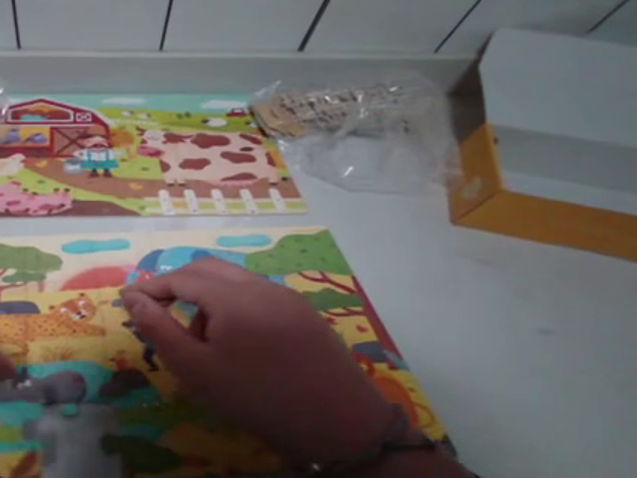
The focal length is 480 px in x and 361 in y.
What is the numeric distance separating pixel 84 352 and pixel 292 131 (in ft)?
1.187

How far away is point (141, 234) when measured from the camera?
0.379 m

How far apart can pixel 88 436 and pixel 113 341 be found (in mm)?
79

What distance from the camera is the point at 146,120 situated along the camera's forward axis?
48.5cm

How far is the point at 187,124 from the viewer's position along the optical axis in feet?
1.640

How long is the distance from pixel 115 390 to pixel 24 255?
0.489 ft

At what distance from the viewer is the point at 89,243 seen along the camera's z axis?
354 mm

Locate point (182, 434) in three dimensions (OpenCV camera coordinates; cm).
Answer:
(-7.5, 15.7, 28.5)

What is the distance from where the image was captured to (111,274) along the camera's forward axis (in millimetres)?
342

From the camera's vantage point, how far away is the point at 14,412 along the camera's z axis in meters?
0.219

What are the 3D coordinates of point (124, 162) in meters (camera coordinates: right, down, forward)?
(-0.170, -0.098, 0.432)

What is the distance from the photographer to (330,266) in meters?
0.431

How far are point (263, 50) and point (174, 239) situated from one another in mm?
310

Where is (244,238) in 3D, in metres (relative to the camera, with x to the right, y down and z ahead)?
(-0.056, 0.000, 0.416)

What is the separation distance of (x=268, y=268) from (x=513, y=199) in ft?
0.664

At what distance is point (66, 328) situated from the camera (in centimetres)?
29.9

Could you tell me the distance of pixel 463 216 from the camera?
1.659 ft

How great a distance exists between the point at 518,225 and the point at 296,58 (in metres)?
0.299
